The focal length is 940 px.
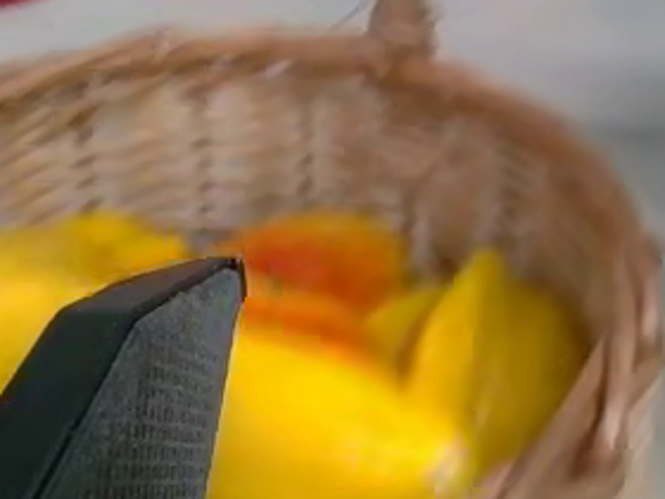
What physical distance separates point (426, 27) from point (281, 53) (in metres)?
0.04

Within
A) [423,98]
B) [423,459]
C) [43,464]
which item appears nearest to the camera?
[43,464]

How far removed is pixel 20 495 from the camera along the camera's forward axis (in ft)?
0.21

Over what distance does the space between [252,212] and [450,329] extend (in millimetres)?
110

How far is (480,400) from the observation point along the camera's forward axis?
0.652 feet

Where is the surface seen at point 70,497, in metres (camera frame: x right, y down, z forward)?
(-0.018, 0.017, 0.068)

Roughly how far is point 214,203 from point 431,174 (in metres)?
0.07

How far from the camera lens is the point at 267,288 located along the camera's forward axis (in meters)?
0.24

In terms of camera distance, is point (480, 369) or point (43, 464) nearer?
point (43, 464)

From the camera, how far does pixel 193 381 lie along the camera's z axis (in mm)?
91

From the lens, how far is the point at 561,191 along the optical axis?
0.749ft

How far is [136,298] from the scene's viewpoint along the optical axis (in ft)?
0.28

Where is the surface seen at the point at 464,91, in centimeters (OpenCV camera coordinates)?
(3.6, -4.3, 25.4)

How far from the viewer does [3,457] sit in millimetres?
67

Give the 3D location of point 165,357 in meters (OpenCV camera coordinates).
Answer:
(-0.014, 0.009, 0.084)

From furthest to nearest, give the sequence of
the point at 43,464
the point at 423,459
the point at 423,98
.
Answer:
the point at 423,98 → the point at 423,459 → the point at 43,464

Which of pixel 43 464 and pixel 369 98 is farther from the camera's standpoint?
pixel 369 98

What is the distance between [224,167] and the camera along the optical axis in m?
0.30

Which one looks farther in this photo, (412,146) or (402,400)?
(412,146)

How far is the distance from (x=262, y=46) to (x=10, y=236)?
8.7 cm

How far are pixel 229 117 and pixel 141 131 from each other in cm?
2.5

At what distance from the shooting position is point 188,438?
0.09m

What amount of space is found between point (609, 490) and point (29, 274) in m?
0.17
